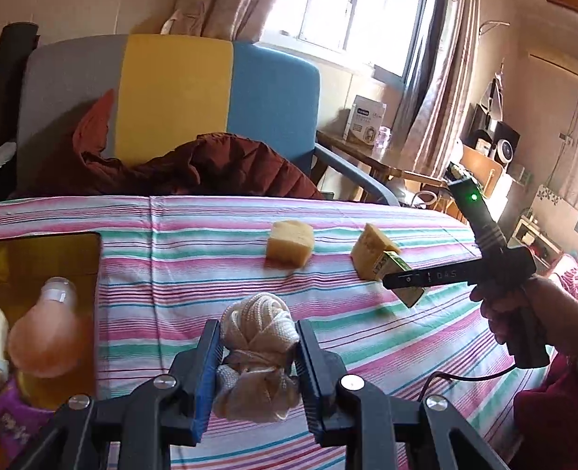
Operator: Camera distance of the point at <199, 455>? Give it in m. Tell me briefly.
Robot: The camera is 0.140 m from the point at <199, 455>.
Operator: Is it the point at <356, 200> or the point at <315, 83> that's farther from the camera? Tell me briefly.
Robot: The point at <356, 200> is further away.
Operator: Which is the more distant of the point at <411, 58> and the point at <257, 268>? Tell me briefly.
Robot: Farther: the point at <411, 58>
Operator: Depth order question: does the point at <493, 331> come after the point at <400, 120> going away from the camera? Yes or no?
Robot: No.
